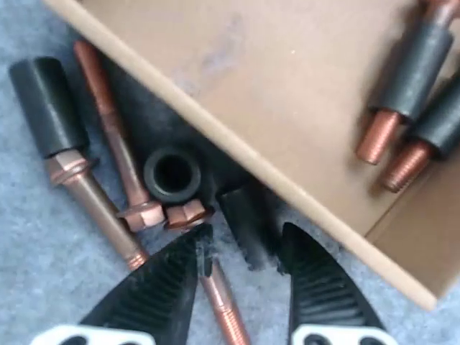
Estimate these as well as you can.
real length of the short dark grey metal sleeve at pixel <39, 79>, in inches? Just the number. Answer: 1.3
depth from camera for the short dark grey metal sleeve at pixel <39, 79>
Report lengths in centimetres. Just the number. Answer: 11.2
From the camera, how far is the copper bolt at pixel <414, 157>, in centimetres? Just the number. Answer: 12.4
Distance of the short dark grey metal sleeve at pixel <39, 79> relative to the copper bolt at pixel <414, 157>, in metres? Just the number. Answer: 0.139
